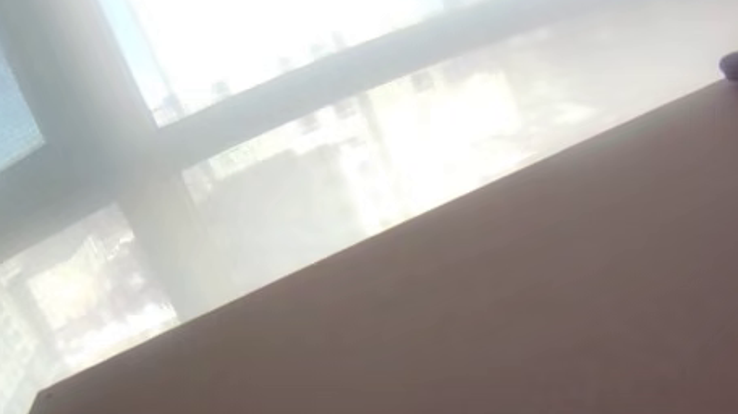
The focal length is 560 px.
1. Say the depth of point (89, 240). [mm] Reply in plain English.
The estimated depth of point (89, 240) from the camera is 633 millimetres.
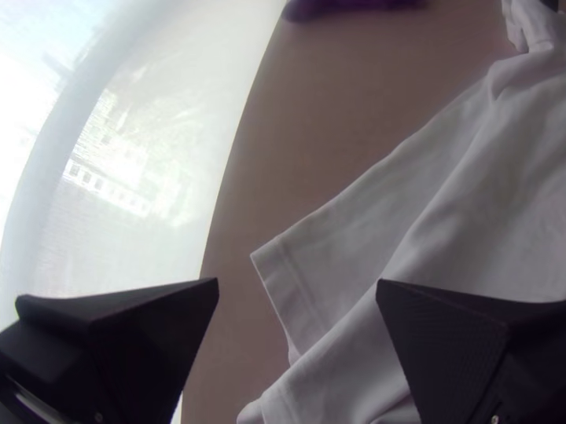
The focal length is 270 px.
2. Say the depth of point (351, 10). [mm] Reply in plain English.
The estimated depth of point (351, 10) from the camera is 313 millimetres.
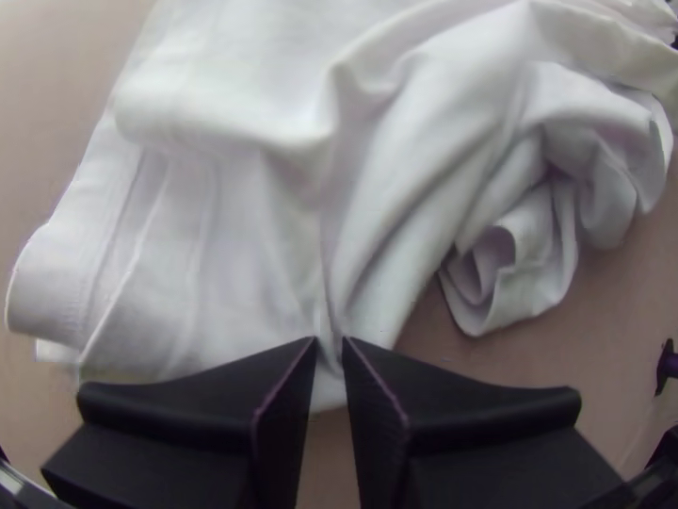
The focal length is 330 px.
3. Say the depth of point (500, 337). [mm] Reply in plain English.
The estimated depth of point (500, 337) from the camera is 149 millimetres.
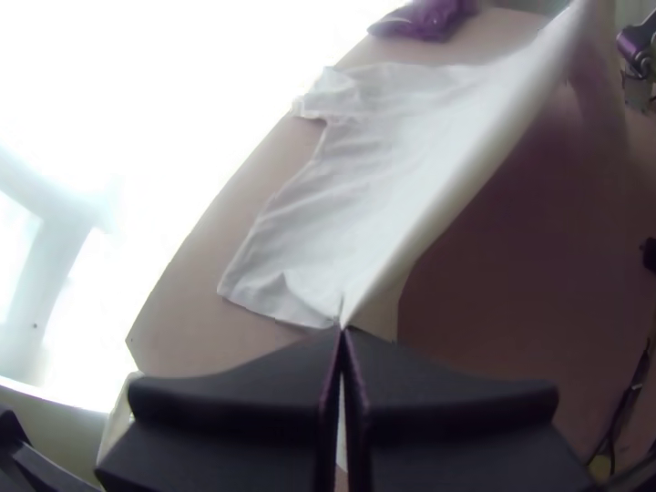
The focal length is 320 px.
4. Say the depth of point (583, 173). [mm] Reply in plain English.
The estimated depth of point (583, 173) from the camera is 323 millimetres.
